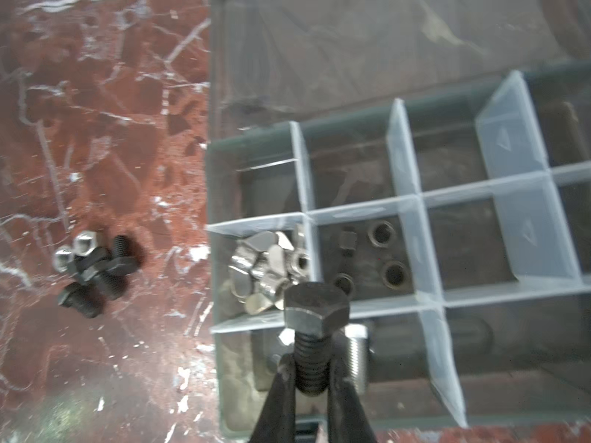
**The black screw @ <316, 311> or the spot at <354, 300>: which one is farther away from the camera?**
The spot at <354, 300>.

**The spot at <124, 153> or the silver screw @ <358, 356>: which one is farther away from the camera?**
The spot at <124, 153>.

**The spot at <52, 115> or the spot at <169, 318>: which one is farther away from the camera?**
The spot at <52, 115>.

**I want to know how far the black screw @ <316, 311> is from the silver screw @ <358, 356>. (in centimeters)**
Approximately 13.1 cm.

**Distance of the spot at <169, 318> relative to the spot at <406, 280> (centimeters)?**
Approximately 21.3 cm.

